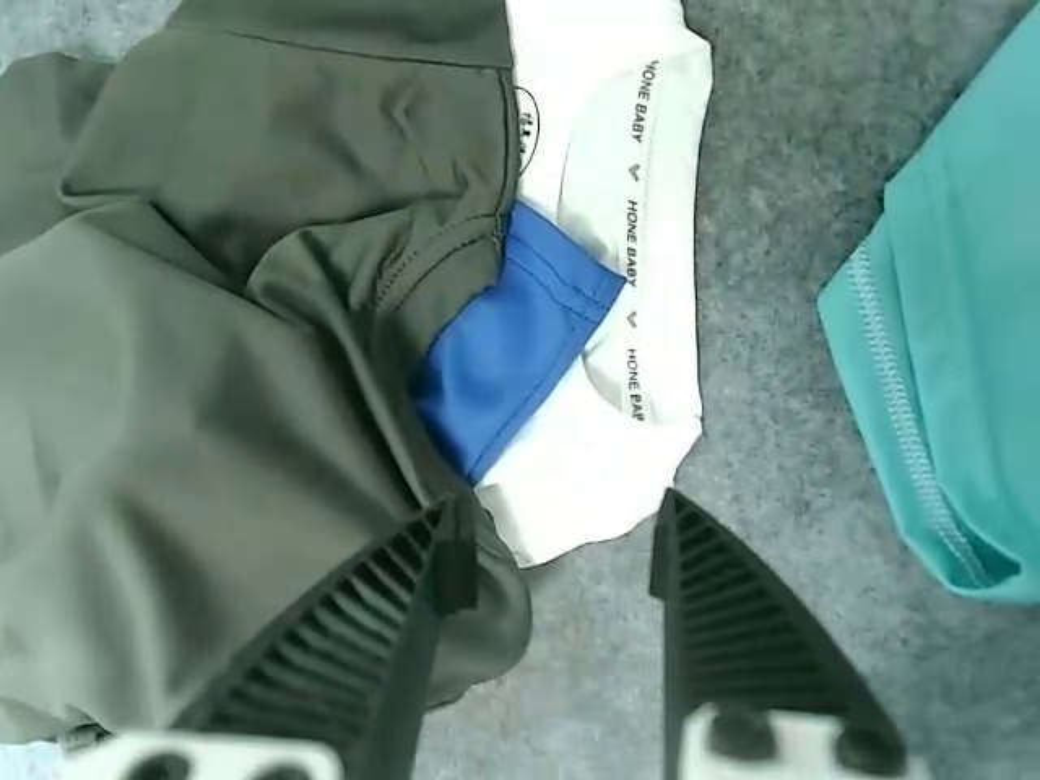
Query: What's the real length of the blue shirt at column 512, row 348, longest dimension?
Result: 8.0 cm
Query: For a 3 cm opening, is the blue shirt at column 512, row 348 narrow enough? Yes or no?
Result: no
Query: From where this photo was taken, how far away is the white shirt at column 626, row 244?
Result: 24.2 cm
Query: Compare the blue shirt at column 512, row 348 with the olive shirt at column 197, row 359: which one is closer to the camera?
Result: the olive shirt
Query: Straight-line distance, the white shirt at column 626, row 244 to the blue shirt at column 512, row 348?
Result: 5.1 cm
